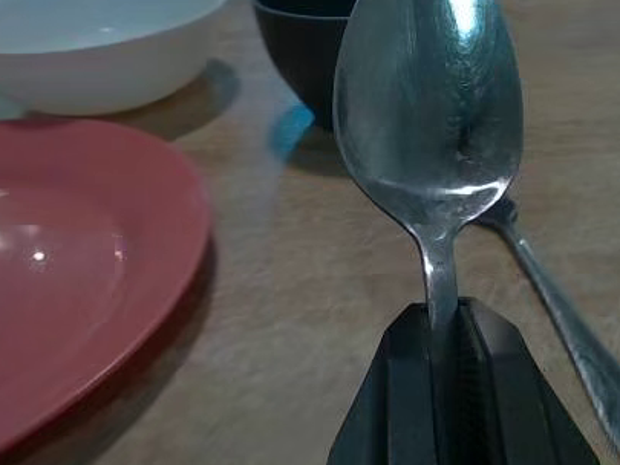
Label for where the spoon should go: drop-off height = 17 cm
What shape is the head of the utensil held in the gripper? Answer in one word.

Oval

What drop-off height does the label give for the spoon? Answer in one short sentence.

The drop-off height is 17 cm.

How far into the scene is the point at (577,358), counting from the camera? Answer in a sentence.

The distance between the lens and the point at (577,358) is 18.6 cm.

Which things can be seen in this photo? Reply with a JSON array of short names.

["red plate", "white bowl", "black bowl", "metal spoon", "metal utensil", "black gripper", "table"]

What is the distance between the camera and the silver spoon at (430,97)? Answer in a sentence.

From the lens, the silver spoon at (430,97) is about 12.9 cm away.

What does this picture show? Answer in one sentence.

A black gripper holds a metal spoon above a brownish table with a red plate, a white bowl, a dark bowl and another metal utensil.

